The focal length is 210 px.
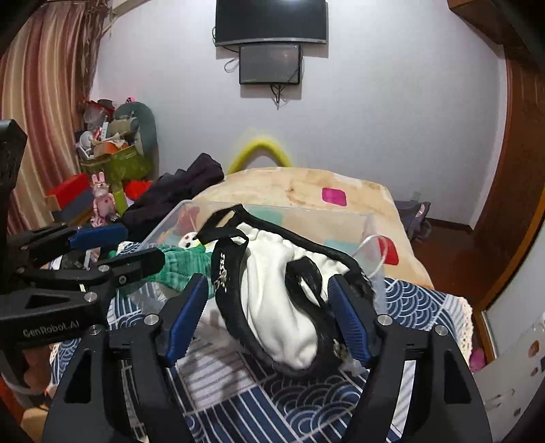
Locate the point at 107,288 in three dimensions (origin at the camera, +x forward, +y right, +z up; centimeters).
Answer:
(7.9, -7.9, -3.1)

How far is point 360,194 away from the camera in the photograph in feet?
2.272

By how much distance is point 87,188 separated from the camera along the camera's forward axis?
0.842 meters

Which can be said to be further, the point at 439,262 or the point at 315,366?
the point at 439,262

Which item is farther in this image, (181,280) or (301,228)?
(301,228)

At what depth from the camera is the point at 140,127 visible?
1289 millimetres

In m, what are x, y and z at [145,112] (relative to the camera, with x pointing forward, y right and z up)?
(1.271, -0.943, 0.890)

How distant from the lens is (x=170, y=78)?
1.179 meters

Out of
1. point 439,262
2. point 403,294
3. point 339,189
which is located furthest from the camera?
point 439,262

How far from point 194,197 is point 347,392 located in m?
0.665

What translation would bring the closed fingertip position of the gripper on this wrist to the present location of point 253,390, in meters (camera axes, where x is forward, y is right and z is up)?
(0.021, -0.013, -0.113)

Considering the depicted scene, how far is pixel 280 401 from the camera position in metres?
0.140

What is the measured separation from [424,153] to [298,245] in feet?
5.375

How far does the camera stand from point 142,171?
1457 mm

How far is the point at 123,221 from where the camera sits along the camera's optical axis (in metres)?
0.647

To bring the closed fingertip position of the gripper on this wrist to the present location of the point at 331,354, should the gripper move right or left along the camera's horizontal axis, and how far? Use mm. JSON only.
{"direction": "right", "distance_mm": 31}

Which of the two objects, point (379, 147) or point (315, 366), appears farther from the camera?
point (379, 147)

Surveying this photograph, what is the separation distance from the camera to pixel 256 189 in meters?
0.621

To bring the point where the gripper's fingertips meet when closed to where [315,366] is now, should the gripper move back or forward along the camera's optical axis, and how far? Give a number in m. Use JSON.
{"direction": "back", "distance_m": 0.043}

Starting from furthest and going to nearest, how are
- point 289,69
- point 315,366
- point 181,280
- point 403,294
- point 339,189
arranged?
1. point 289,69
2. point 339,189
3. point 403,294
4. point 181,280
5. point 315,366

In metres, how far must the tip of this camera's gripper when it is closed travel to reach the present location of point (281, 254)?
0.022

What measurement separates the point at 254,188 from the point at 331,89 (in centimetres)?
101.1

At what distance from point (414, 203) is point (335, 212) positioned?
4.793 feet

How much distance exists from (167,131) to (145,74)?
0.573 m

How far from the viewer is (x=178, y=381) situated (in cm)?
15.9

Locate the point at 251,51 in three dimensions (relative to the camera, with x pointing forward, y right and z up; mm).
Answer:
(979, -95, 1090)

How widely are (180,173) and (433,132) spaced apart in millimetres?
1694
